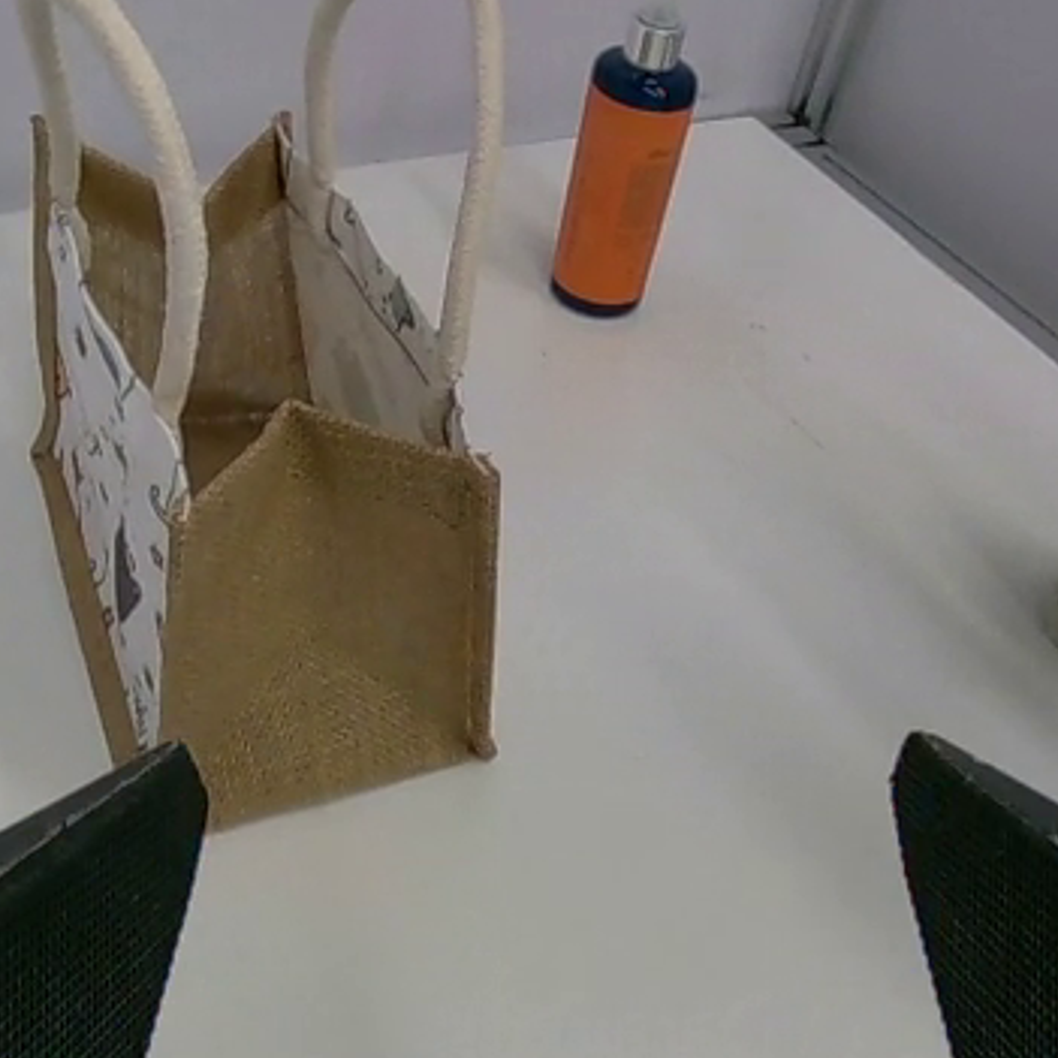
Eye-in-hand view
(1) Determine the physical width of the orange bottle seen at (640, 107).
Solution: Around 52 mm.
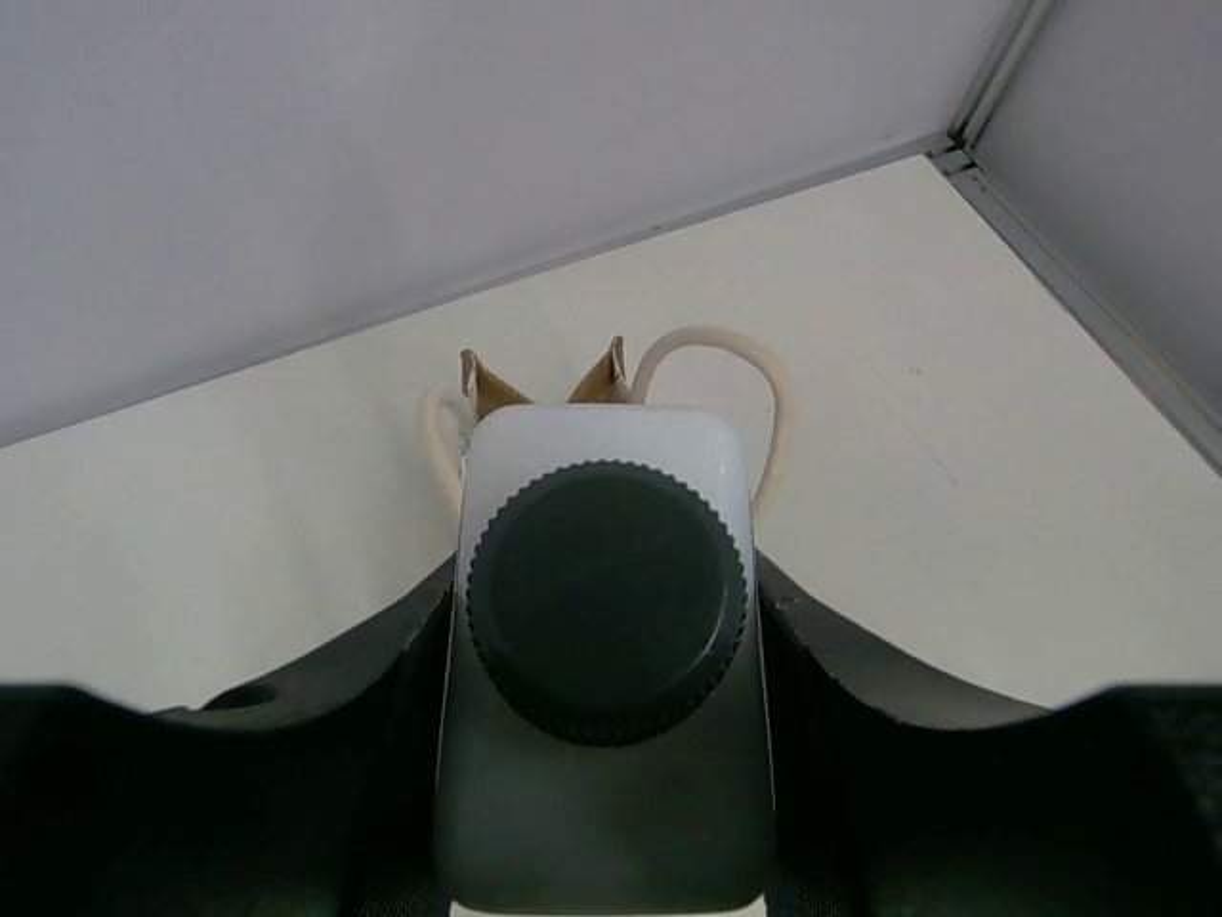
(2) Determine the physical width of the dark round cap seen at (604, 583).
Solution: Around 35 mm.
